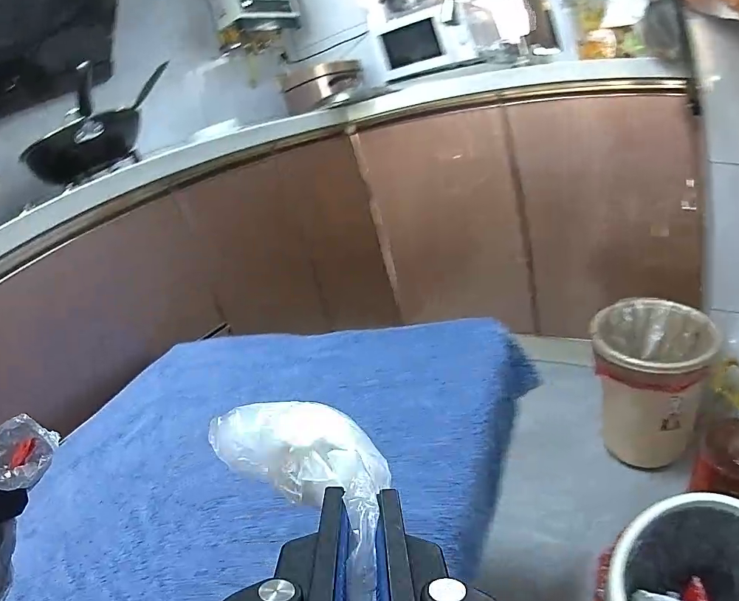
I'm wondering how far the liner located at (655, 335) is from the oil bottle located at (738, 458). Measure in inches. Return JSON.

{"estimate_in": 15.2}

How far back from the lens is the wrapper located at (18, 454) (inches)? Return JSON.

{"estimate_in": 5.7}

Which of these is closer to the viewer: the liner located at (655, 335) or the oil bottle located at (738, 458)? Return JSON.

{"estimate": "oil bottle"}

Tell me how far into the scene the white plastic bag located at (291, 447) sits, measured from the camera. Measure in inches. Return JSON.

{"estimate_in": 5.4}

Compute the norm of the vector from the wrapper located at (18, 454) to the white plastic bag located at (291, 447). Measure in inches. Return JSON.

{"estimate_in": 5.0}

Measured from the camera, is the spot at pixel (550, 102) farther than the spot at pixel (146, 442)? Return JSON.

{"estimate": true}

